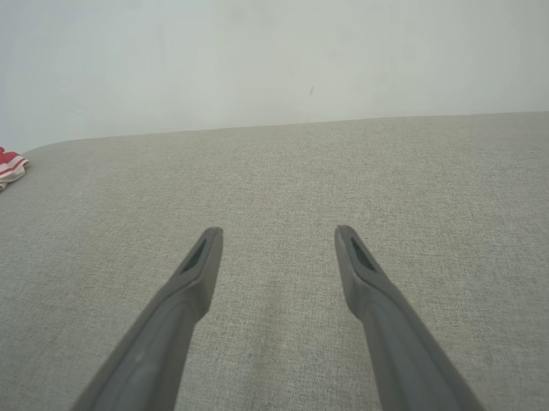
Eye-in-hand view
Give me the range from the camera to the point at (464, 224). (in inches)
around 7.6 inches

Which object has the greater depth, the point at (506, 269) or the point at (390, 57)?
the point at (390, 57)

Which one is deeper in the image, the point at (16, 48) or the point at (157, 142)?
the point at (16, 48)

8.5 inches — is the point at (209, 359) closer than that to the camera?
yep

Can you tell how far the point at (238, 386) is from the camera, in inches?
around 5.7 inches

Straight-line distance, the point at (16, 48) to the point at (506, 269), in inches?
around 37.3 inches

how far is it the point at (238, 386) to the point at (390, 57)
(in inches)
around 20.5 inches

